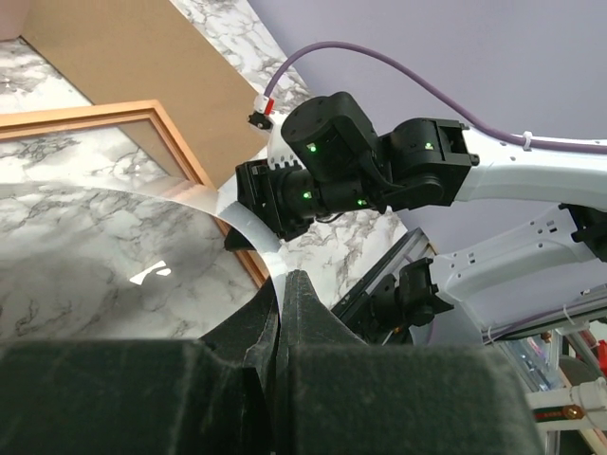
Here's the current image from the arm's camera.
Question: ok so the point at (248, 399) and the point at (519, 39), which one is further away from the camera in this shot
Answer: The point at (519, 39), by depth.

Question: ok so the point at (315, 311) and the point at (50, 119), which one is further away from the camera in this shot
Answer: The point at (50, 119), by depth.

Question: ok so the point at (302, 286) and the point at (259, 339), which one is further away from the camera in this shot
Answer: The point at (302, 286), by depth.

